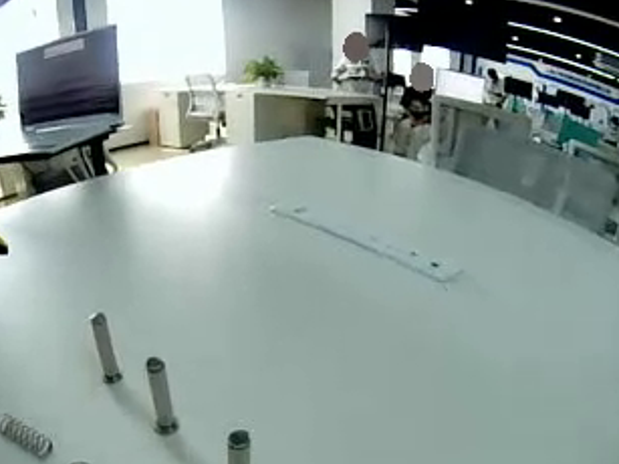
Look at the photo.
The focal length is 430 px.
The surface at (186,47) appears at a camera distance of 4.78 meters.
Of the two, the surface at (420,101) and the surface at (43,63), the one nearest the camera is the surface at (43,63).
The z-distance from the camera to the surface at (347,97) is 3.96 meters.
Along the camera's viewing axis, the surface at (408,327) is 0.40 meters out.
